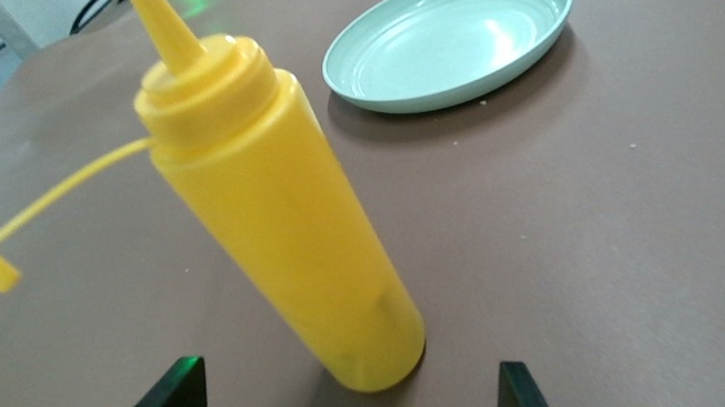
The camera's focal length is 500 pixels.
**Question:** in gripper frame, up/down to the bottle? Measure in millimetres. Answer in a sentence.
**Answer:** In the gripper frame, the vertical correction needed to align with the bottle is 74 mm up.

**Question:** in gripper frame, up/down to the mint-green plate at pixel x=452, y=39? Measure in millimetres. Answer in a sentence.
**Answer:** In the gripper frame, the vertical correction needed to align with the mint-green plate is 154 mm up.

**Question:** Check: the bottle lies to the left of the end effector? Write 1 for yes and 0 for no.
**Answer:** 1

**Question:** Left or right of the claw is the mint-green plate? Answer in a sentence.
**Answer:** Aligning the TCP with the mint-green plate requires a shift to the right.

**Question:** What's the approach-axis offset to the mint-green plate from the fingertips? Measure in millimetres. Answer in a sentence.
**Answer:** The gripper's remaining advance to be level with the mint-green plate is 262 mm.

